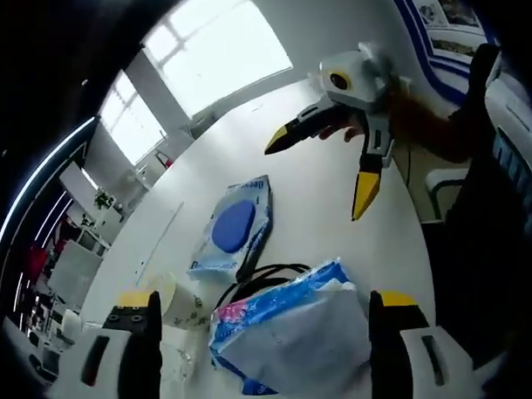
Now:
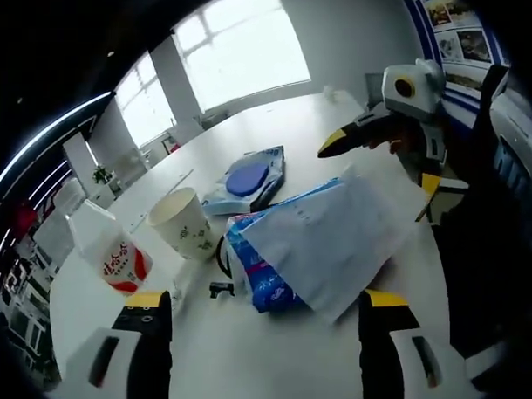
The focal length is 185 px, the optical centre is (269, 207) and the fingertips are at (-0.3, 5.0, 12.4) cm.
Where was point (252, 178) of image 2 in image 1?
[238, 226]
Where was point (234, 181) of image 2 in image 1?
[220, 230]
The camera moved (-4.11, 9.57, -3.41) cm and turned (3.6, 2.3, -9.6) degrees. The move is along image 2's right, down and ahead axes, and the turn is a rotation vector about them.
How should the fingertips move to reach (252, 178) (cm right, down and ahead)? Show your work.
Same point in image 1: (238, 226)
Lens distortion: small
With the camera's turn undone = (238, 226) rotated by (-3.6, -2.3, 9.6) degrees = (226, 232)
Shift in y = 232 − 178 = 54 px
Pixels from centre = 232 − 207 = 25 px
Depth = (focal length × move down − pixels from centre × move ahead) / shift = (185 × 9.57 − 25 × (-3.41)) / 54 = (1770.45 − (-85.25)) / 54 = 1855.7 / 54 = 34.4 cm
Right of the camera = (x − centre x) × depth / focal length = (252 − 269) × 34.4 / 185 = -3.2 cm
Down from the camera = (y − centre y) × depth / focal length = (178 − 207) × 34.4 / 185 = -5.4 cm
From the fingertips = (right, down, depth) − fingertips = (-3.2, -5.4, 34.4) − (-0.3, 5.0, 12.4) = (-2.9, -10.4, 22.0) cm
Between the fingers? no
